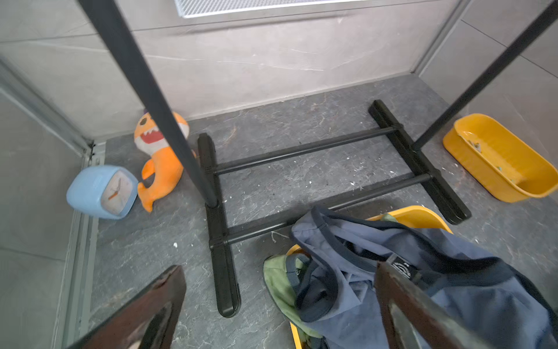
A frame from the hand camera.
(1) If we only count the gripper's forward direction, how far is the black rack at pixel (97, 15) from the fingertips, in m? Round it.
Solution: Roughly 0.11 metres
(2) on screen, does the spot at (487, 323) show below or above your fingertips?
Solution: Below
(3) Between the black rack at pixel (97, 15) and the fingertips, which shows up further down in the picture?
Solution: The fingertips
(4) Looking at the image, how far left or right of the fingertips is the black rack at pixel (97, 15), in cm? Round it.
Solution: Left: 13 centimetres
